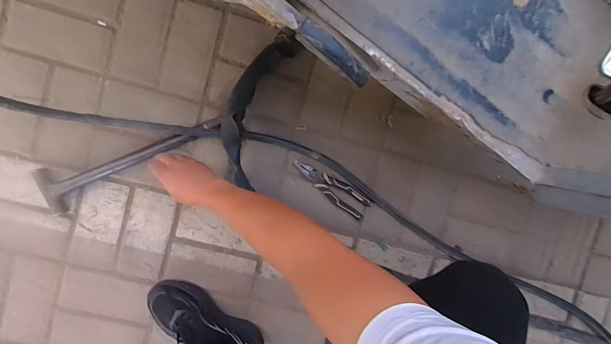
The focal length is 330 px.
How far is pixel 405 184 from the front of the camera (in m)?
0.739

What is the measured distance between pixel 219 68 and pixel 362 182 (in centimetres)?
39.0

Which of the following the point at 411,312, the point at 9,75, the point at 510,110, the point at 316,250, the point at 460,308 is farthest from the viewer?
the point at 9,75

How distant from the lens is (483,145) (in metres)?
0.453

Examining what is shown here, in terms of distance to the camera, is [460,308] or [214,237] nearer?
[460,308]

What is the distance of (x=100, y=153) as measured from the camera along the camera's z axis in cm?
66.8

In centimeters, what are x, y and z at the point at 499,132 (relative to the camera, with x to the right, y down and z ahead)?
(26.8, -5.5, 44.9)

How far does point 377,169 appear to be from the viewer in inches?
28.76

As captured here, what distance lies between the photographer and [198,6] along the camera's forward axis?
0.660m

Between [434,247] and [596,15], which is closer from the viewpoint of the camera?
[596,15]

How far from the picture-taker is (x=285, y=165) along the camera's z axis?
0.710m

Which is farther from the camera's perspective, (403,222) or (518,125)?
(403,222)

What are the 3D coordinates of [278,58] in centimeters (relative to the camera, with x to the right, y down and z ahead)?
(-5.5, -22.9, 65.8)

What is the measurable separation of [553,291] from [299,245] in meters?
0.783

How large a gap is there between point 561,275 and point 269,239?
0.814 meters

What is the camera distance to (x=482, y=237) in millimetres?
761

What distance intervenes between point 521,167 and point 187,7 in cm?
66.4

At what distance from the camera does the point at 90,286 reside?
0.688 metres

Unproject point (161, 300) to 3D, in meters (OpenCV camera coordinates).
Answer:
(-0.292, 0.261, 0.660)

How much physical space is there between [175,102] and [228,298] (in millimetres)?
444

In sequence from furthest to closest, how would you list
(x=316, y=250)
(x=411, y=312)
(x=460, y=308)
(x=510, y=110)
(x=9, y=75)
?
(x=9, y=75), (x=460, y=308), (x=510, y=110), (x=316, y=250), (x=411, y=312)

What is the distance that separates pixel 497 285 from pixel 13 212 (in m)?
0.895

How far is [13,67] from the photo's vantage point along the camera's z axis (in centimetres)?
63.4
